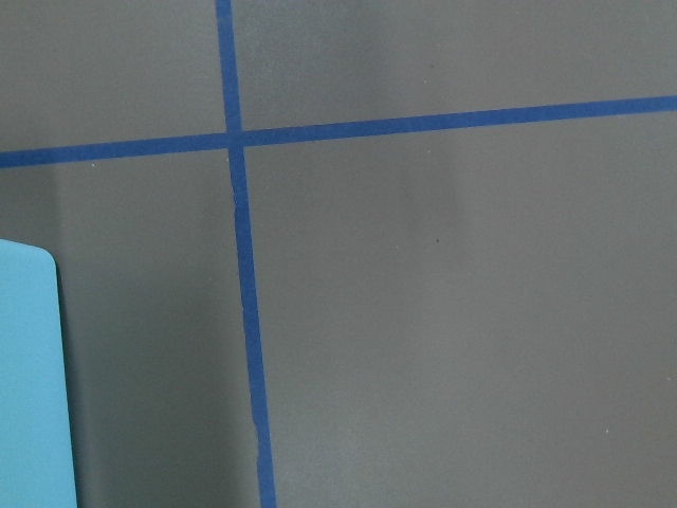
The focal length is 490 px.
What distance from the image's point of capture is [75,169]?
1.027 feet

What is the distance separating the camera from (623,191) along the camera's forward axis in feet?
1.086

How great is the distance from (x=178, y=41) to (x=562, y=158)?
0.266 metres

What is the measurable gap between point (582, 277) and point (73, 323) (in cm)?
33.5

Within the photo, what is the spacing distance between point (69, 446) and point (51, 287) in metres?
0.098

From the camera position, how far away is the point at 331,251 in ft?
1.052

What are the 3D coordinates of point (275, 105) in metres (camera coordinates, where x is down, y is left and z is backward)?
(-0.096, 0.041, -0.320)

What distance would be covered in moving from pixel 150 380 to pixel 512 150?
281 millimetres

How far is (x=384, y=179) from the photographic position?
323mm

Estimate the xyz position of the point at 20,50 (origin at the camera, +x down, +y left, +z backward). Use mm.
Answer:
(-130, 205, -313)

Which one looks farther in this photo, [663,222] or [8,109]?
[663,222]

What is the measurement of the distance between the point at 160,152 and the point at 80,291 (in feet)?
0.336

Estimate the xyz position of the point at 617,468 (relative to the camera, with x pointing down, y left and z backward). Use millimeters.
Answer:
(146, -188, -327)

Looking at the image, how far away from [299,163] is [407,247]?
0.090 m

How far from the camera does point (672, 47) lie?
0.335 meters

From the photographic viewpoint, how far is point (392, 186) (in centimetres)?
32.3

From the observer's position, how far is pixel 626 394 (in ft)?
1.078

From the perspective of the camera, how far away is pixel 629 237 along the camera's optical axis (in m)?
0.331

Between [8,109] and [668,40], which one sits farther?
[668,40]

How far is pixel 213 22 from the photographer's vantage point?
0.320 metres
